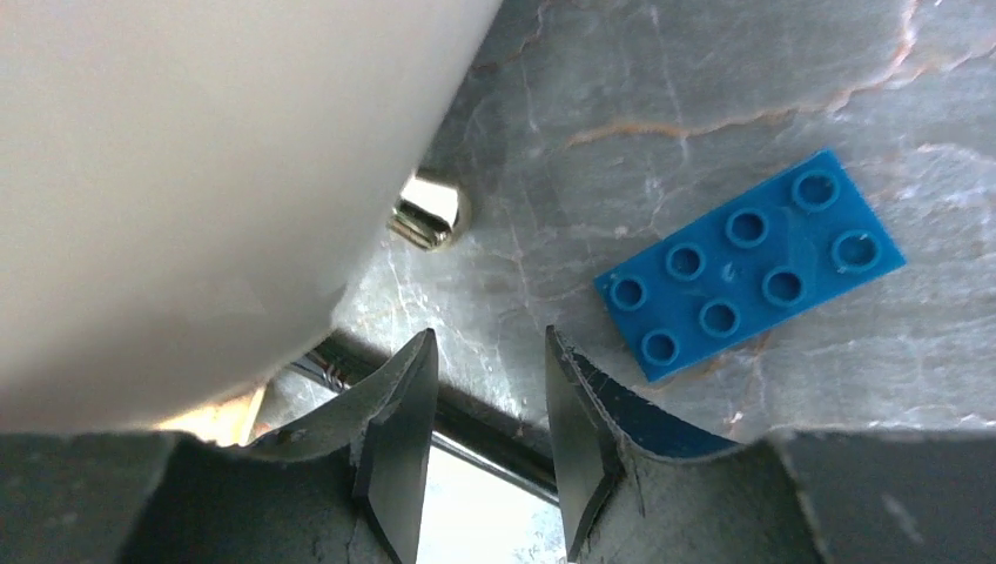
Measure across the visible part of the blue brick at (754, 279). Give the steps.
Real size ≈ 3.2 cm
Edge pixels: (716, 208), (778, 324)
Size in the image = √((778 − 716)² + (324 − 208)²) = 132 px
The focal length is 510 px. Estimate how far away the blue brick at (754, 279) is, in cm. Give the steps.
Depth = focal length × real size / size in the image = 510 × 3.2 / 132 = 12.4 cm
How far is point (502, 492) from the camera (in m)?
0.17
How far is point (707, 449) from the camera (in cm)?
6.7
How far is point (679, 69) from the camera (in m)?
0.14
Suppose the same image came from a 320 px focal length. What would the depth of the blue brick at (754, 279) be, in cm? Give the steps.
Depth = focal length × real size / size in the image = 320 × 3.2 / 132 = 7.8 cm
